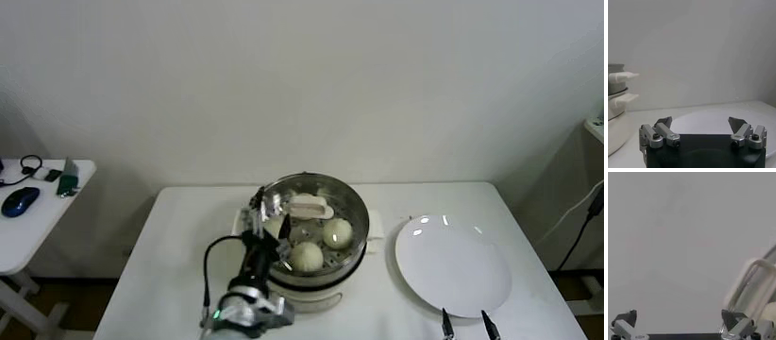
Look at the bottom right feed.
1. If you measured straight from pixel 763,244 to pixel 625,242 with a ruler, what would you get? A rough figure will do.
Approx. 38 cm
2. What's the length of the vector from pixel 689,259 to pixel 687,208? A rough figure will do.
Approx. 14 cm
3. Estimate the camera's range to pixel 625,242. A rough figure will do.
Approx. 54 cm
